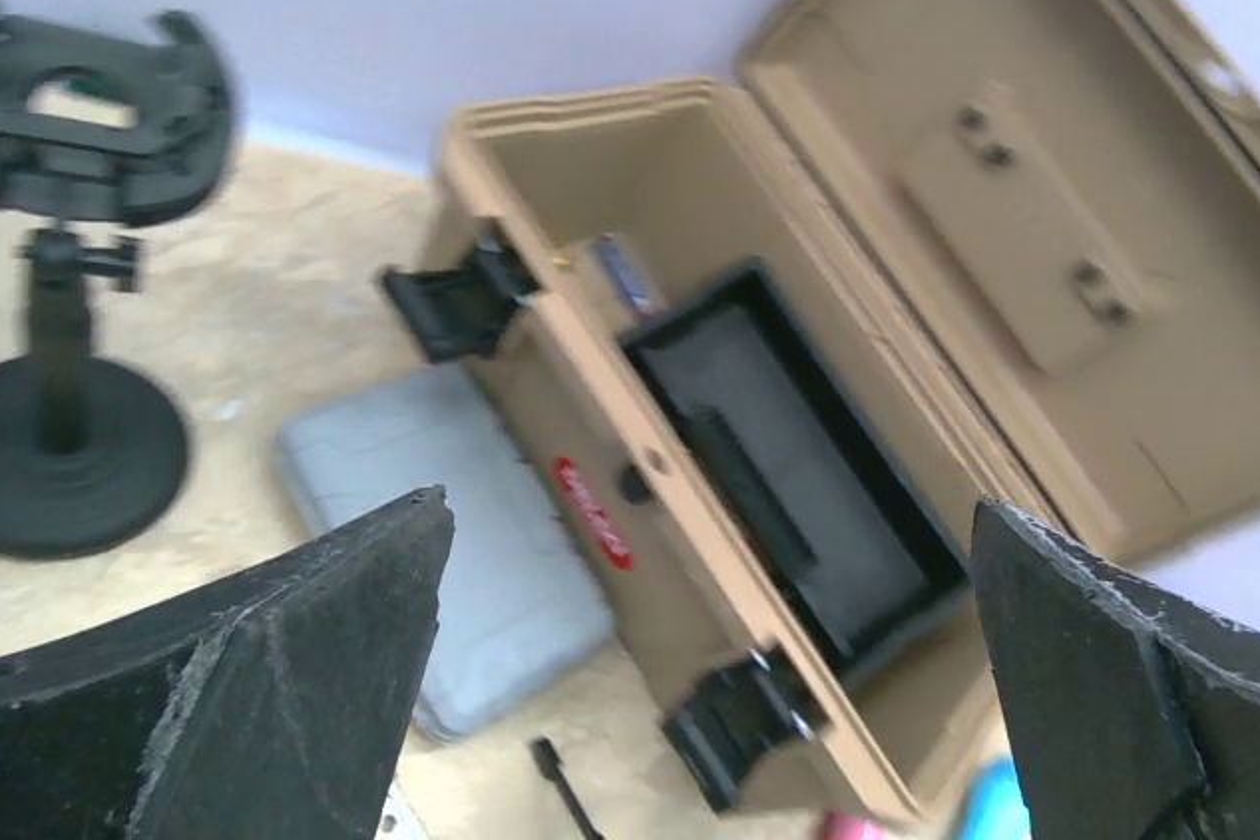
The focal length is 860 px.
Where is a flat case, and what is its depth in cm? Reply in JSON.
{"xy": [506, 572], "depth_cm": 48.7}
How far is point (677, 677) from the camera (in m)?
0.520
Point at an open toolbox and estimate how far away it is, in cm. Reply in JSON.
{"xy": [580, 184], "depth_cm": 59.3}
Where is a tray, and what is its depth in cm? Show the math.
Pixel: (797, 482)
Edge pixels: (691, 303), (911, 637)
Apparent size = √((911 − 691)² + (637 − 303)²) = 400 px
Real size ≈ 27.8 cm
Distance from the camera = focal length × real size ÷ apparent size = 860 × 27.8 ÷ 400 = 59.8 cm
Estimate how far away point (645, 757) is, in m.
0.529
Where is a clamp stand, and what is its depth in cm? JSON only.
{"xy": [50, 462], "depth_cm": 41.6}
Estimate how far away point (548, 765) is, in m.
0.487
